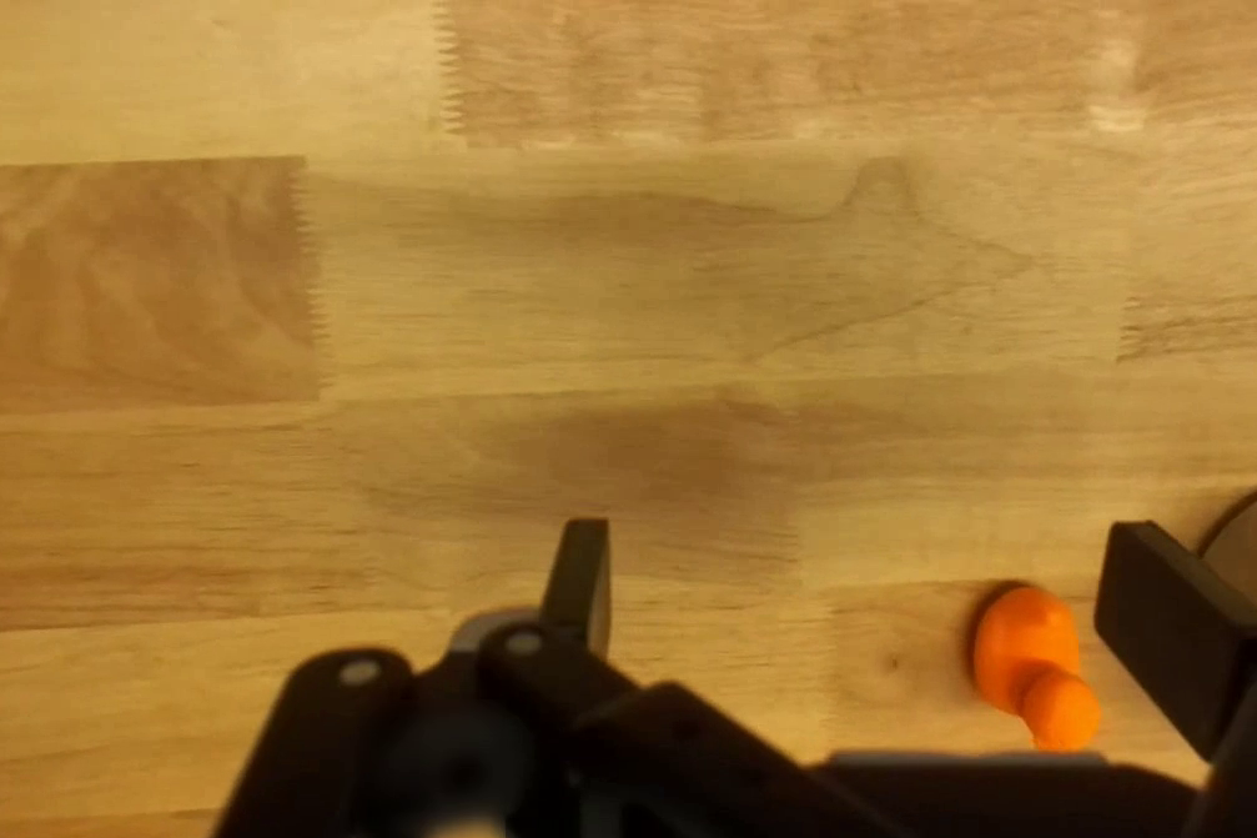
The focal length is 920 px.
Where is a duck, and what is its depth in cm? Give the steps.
Position in the image: (1022, 643)
Edge pixels: (974, 687), (1080, 657)
Size in the image = sqrt((1080 - 974)^2 + (687 - 657)^2) = 110 px
Physical size ≈ 3.8 cm
Depth = focal length * physical size / size in the image = 920 * 3.8 / 110 = 31.8 cm
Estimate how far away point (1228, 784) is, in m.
0.083
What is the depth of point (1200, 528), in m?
0.339
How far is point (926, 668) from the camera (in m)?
0.350
